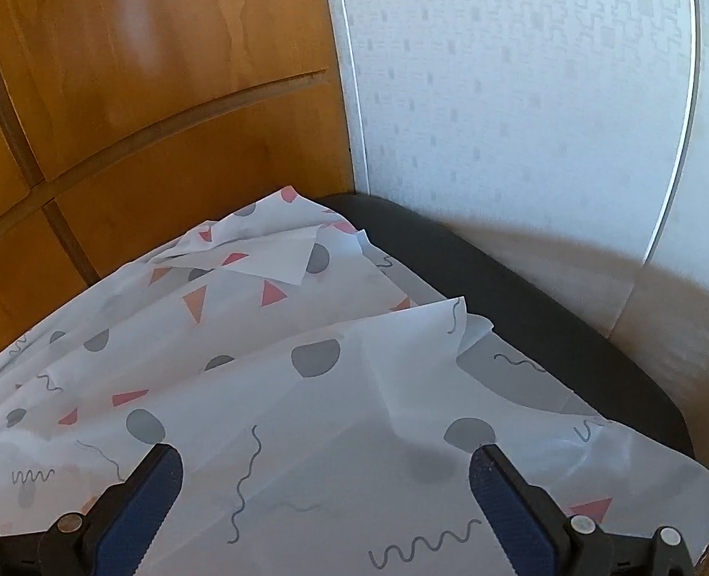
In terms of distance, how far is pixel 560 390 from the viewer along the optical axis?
0.776 ft

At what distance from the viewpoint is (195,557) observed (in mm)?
163

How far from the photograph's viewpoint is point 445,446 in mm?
201

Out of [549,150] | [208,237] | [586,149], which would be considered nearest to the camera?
[586,149]

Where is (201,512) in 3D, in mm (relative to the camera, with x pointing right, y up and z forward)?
(-97, -142, 186)

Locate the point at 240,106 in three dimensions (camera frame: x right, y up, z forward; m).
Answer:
(-0.128, 0.219, 0.378)

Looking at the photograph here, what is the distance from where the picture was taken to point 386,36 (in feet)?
1.148

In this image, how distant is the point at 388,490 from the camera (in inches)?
7.68

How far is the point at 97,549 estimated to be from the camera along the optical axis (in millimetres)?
46

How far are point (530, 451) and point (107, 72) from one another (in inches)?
18.98

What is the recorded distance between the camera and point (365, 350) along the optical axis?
213 mm

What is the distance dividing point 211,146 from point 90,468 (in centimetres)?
35.8

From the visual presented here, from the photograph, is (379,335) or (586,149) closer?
(379,335)

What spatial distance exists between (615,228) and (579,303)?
0.092m

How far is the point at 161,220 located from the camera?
15.03 inches

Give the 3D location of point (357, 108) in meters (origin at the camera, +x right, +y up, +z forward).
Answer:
(0.008, 0.247, 0.458)

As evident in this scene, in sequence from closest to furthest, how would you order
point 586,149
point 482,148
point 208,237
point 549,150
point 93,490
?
point 93,490 < point 586,149 < point 549,150 < point 482,148 < point 208,237

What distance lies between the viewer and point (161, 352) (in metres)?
0.287

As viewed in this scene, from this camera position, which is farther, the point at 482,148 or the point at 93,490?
the point at 482,148

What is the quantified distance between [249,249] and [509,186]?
26.6 cm

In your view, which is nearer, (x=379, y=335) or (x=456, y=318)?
(x=379, y=335)

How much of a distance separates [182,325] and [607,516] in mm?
361

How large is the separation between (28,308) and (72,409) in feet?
0.578
